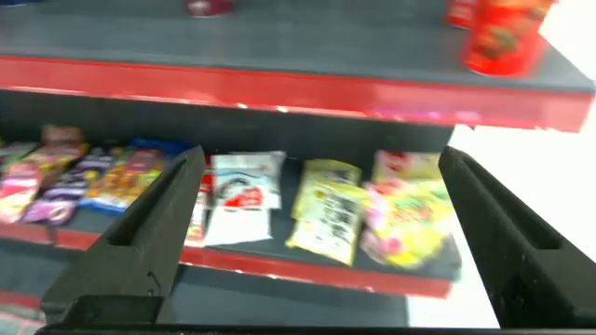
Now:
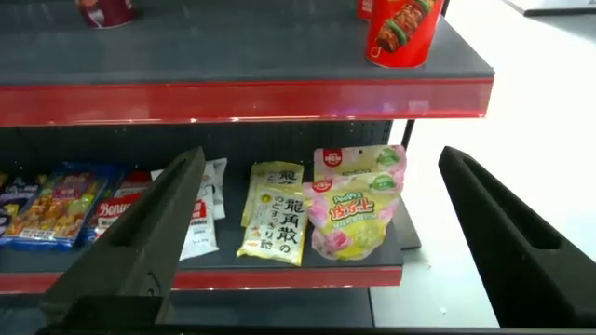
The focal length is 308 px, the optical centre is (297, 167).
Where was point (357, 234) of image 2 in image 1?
[412, 241]
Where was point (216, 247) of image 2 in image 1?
[270, 236]
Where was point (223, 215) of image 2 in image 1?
[277, 205]
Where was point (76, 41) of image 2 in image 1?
[179, 28]
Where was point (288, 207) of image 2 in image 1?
[340, 205]
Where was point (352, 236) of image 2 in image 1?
[407, 243]
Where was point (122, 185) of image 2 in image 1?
hidden
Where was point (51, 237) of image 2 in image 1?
[121, 204]
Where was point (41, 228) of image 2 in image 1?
[114, 195]
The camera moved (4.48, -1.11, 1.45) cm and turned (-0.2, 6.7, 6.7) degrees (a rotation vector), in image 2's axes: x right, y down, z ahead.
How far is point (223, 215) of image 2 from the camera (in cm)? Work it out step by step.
Same point in image 1: (277, 205)
Lens distortion: small
Without the rotation = (277, 205) rotated by (0.2, -6.7, -6.7) degrees = (245, 209)
Shift in x = 245 − 223 = 22 px
Pixels from centre = 245 − 297 = -52 px
Depth = (focal length × move right − pixels from centre × move ahead) / shift = (308 × 4.48 − (-52) × 1.45) / 22 = (1379.84 − (-75.4)) / 22 = 1455.24 / 22 = 66.1 cm
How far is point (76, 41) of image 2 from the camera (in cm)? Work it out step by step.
Same point in image 1: (179, 28)
Lens distortion: small
Without the rotation = (179, 28) rotated by (0.2, -6.7, -6.7) degrees = (119, 36)
Shift in x = 119 − 76 = 43 px
Pixels from centre = 119 − 297 = -178 px
Depth = (focal length × move right − pixels from centre × move ahead) / shift = (308 × 4.48 − (-178) × 1.45) / 43 = (1379.84 − (-258.1)) / 43 = 1637.94 / 43 = 38.1 cm
